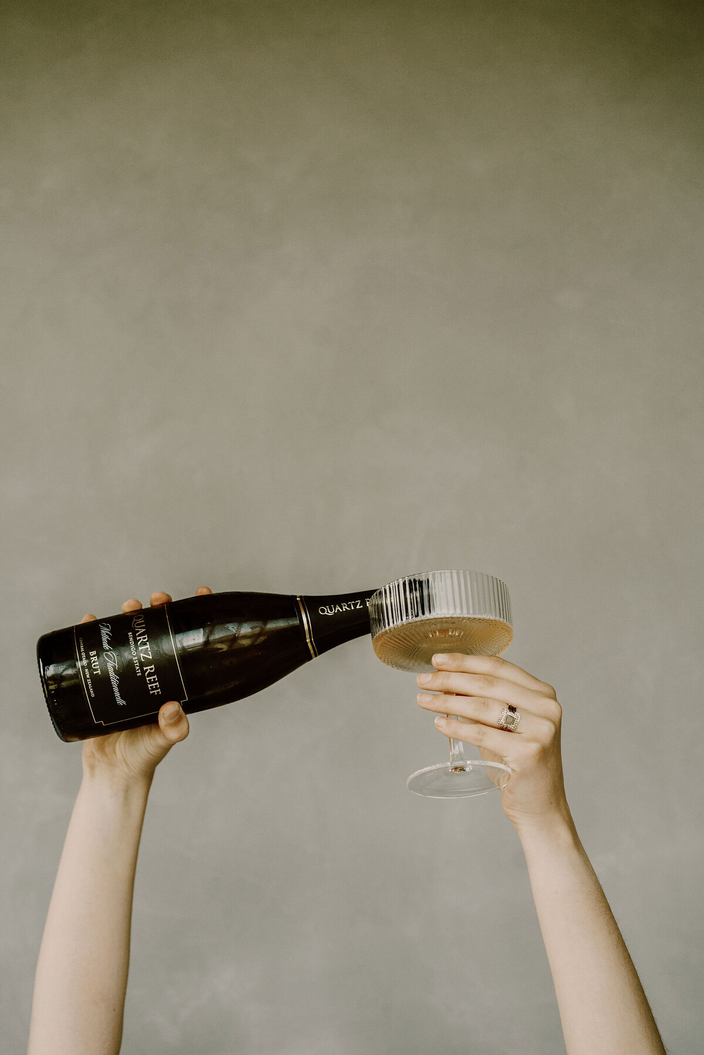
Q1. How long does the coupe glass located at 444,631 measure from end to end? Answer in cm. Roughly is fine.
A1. It measures roughly 16 cm.

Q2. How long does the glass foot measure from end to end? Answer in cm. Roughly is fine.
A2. It measures roughly 8 cm.

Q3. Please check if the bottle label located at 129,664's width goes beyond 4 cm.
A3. Yes.

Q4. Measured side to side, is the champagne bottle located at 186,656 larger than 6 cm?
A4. Yes.

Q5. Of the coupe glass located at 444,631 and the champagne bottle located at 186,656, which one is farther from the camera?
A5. The champagne bottle is deeper.

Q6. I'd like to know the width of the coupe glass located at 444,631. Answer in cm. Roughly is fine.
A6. About 9 cm, judging by the image.

